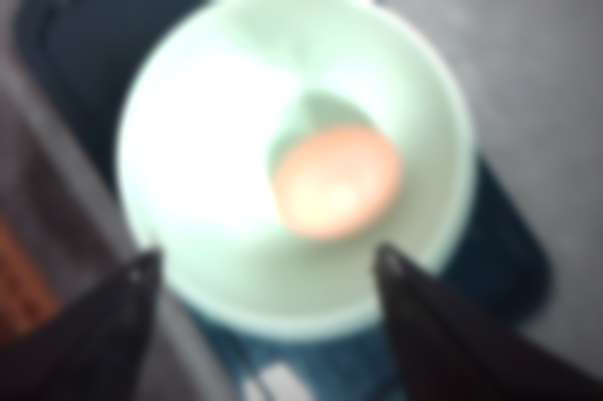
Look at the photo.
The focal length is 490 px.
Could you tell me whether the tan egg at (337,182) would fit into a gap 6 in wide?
Yes.
